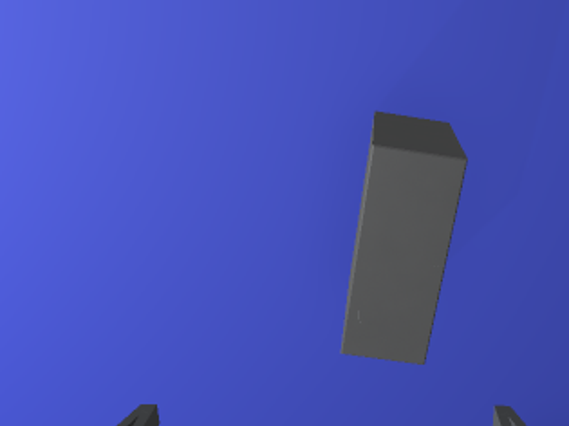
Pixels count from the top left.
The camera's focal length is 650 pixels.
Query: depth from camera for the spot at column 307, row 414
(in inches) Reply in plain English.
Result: Measured from the camera, the spot at column 307, row 414 is 17.9 inches away.
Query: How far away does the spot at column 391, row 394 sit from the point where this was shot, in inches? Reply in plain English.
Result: Looking through the camera, the spot at column 391, row 394 is about 17.4 inches away.
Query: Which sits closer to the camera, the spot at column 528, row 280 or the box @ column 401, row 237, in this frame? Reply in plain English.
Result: The nearer to the camera, of the spot at column 528, row 280 and the box @ column 401, row 237, is the box @ column 401, row 237.
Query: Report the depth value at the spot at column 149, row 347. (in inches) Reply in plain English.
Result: Looking through the camera, the spot at column 149, row 347 is about 17.9 inches away.
